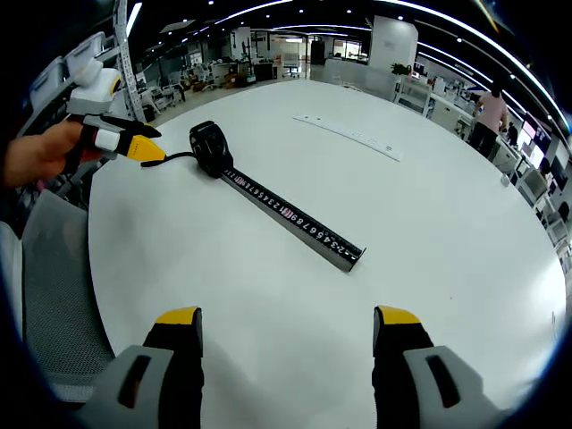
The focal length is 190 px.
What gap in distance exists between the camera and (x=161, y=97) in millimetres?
2968

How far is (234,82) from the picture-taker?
3557 millimetres

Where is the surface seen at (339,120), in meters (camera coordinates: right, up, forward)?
(0.138, 0.280, 0.459)

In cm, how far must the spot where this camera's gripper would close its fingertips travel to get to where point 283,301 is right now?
5.6

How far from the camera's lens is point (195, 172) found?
0.31 metres

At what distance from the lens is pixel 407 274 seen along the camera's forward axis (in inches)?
7.54

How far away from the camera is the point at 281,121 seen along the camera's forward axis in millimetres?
439

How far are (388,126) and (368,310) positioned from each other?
1.744ft

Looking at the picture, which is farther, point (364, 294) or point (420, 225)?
point (420, 225)

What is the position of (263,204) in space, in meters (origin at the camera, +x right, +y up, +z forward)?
(-0.034, 0.022, 0.245)

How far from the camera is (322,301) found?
6.99 inches

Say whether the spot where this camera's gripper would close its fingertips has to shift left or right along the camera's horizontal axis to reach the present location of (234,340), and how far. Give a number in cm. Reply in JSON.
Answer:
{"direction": "left", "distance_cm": 5.7}

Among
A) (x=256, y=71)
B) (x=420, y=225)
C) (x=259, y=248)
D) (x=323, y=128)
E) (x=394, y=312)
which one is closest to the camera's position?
(x=394, y=312)

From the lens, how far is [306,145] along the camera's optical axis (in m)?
0.36

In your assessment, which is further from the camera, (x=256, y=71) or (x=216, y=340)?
(x=256, y=71)

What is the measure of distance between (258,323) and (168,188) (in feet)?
0.90

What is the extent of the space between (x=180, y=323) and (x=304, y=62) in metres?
6.59

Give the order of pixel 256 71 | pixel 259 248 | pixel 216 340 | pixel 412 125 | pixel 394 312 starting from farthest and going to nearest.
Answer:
pixel 256 71 → pixel 412 125 → pixel 259 248 → pixel 216 340 → pixel 394 312

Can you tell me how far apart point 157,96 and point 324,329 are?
5184mm

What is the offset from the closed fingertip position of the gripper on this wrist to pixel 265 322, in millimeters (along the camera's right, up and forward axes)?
(-27, -36, 39)

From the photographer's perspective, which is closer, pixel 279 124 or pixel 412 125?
pixel 279 124

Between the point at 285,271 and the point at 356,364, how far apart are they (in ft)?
0.41

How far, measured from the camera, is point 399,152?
367 millimetres

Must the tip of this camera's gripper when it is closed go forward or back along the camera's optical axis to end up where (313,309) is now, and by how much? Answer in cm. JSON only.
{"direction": "forward", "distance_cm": 4.7}

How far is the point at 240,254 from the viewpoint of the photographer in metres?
0.21

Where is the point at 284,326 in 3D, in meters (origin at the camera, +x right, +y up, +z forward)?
(-0.005, -0.101, 0.162)

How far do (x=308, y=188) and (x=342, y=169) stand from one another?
0.267ft
